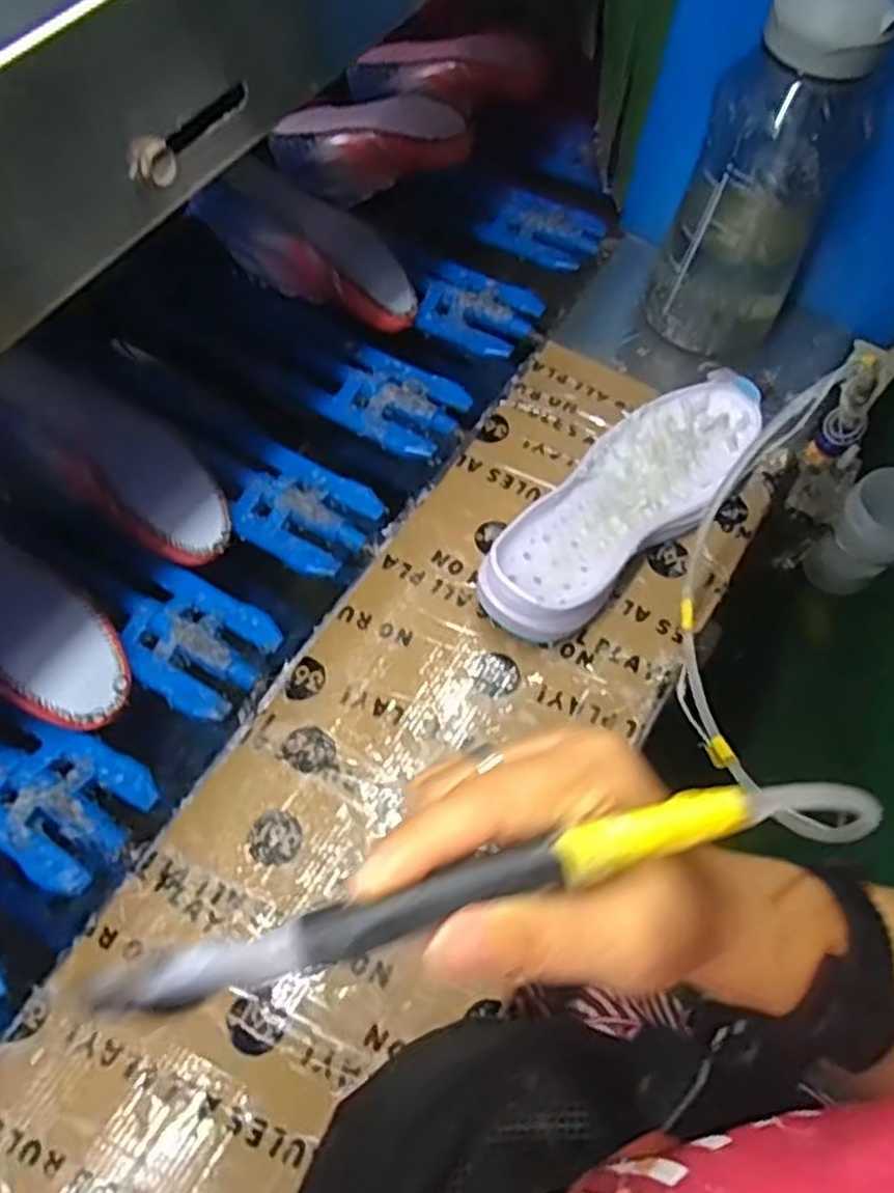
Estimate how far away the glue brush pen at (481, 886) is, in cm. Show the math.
Opposite edges: (89, 986), (867, 790)
Physical size across the view ≈ 20.4 cm
Size in pixels = √((867 − 89)² + (986 − 790)²) = 802 px
Focal length ≈ 790 px
Distance = focal length × physical size ÷ size in pixels = 790 × 20.4 ÷ 802 = 20.1 cm
